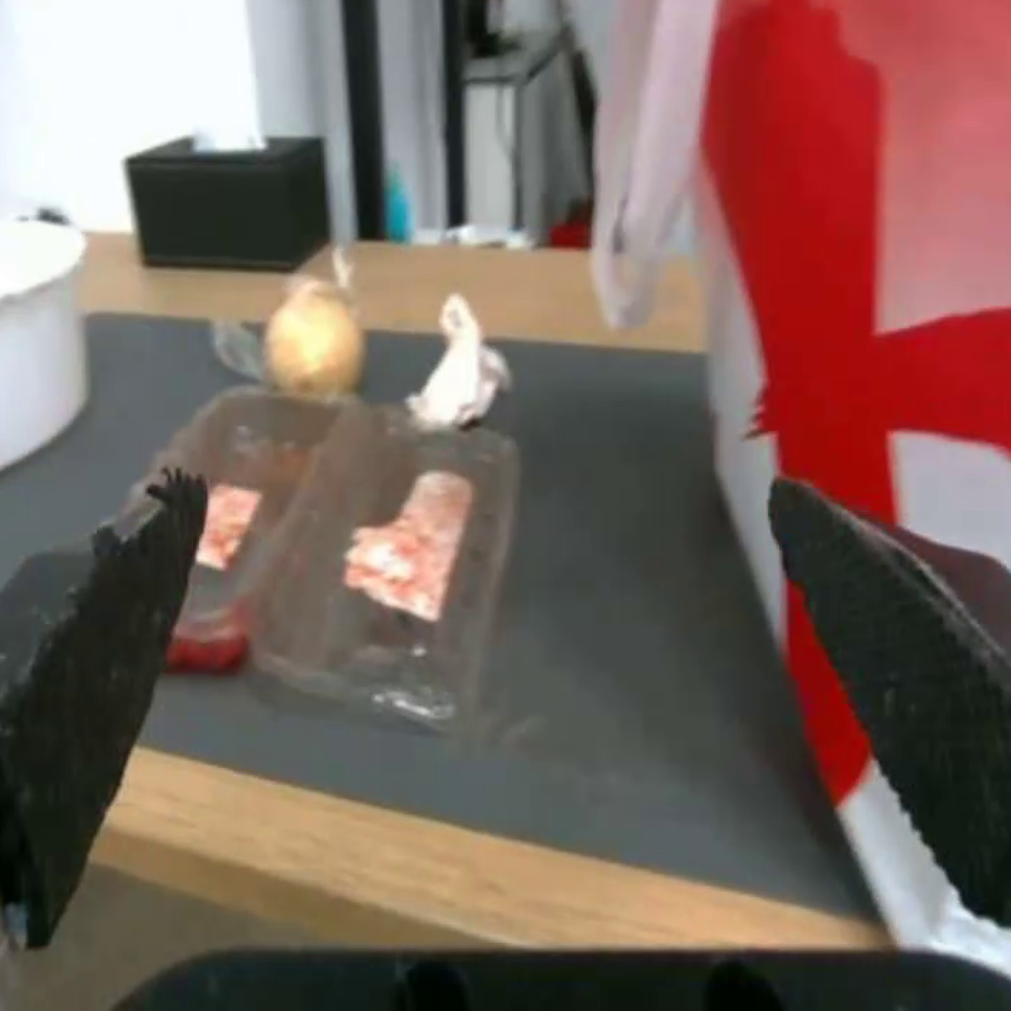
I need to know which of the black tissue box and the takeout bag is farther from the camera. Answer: The black tissue box is farther.
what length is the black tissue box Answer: Somewhere around 225 mm.
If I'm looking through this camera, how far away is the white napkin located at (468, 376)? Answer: 499 mm from the camera.
